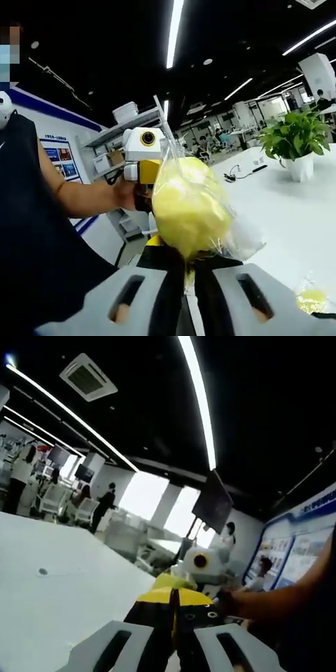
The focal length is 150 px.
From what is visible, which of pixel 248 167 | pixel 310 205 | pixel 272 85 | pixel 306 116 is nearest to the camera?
pixel 310 205

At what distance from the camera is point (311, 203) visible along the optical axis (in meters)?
0.32

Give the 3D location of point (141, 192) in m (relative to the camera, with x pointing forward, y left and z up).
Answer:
(0.258, 0.049, -0.044)

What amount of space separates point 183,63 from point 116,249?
3762 mm

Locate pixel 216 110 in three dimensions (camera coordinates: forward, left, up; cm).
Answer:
(554.1, -196.0, 241.1)

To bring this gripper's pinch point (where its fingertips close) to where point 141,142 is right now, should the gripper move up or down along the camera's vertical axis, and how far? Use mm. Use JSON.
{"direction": "up", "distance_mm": 95}

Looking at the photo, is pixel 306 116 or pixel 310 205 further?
pixel 306 116

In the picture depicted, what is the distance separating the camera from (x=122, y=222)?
2442 millimetres

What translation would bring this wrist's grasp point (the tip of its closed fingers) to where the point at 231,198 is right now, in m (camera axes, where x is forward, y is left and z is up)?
(0.593, -0.301, -0.111)

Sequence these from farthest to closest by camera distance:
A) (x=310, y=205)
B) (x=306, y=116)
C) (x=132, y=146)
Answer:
(x=306, y=116)
(x=310, y=205)
(x=132, y=146)

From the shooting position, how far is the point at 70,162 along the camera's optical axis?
6.273ft

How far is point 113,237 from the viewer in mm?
2138

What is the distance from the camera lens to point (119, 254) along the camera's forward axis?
2017 mm

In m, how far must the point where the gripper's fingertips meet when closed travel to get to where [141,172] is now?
0.08

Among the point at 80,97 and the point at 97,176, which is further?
the point at 80,97

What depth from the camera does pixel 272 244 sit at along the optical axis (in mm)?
303

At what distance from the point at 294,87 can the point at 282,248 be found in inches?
254.60

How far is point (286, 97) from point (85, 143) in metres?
6.68

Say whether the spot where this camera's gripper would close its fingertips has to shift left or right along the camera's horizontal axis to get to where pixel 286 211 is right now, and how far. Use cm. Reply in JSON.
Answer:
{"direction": "right", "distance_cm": 38.3}

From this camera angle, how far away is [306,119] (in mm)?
364

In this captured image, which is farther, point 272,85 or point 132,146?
point 272,85

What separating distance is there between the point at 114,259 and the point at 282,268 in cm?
226.4

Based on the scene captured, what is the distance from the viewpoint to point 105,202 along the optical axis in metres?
0.32

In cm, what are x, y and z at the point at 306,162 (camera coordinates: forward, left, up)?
(41.4, -57.2, 2.2)

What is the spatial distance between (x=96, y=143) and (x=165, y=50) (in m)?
2.03

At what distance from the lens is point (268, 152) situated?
0.57m

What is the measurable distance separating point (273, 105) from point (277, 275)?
6.28m
